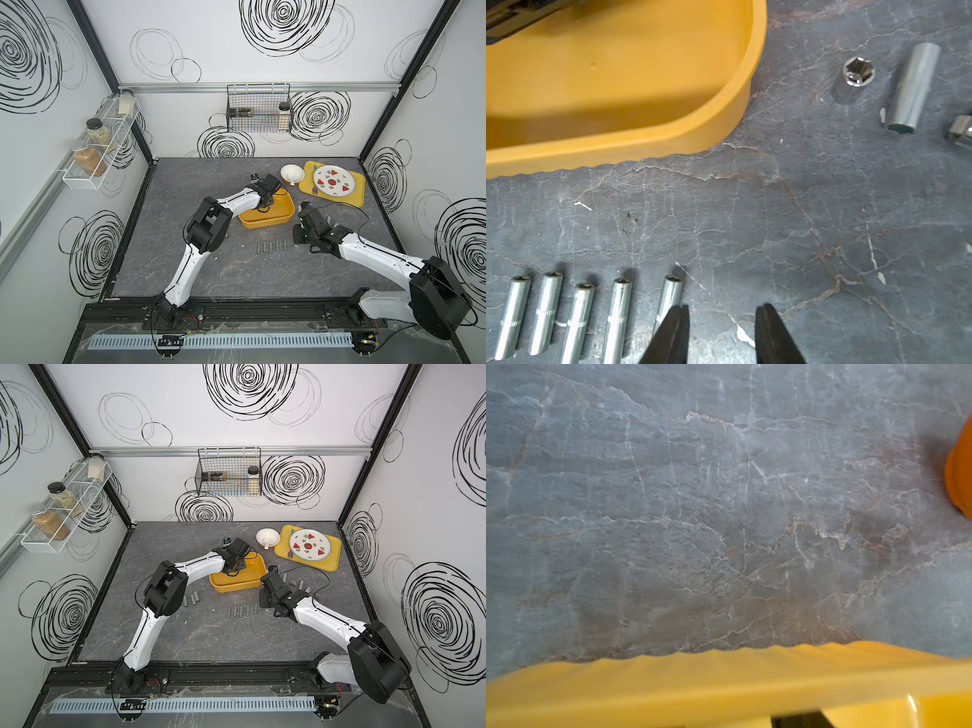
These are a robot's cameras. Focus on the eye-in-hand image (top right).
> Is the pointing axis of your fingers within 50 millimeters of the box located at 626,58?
no
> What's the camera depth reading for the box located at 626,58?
195 millimeters
